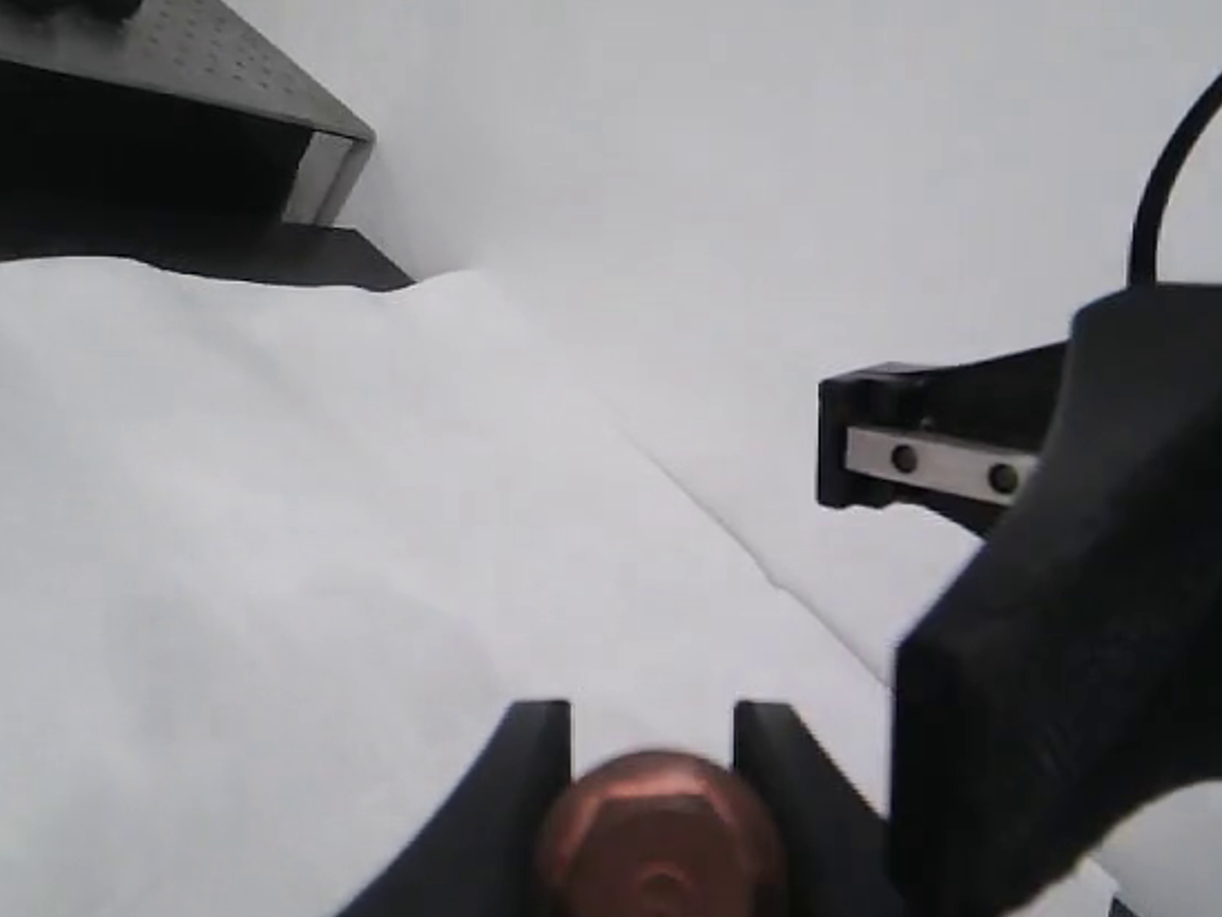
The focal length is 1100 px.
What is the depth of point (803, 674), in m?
0.642
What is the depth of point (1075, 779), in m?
0.089
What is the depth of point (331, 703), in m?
0.401
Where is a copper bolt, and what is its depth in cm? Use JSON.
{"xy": [658, 882], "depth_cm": 8.9}
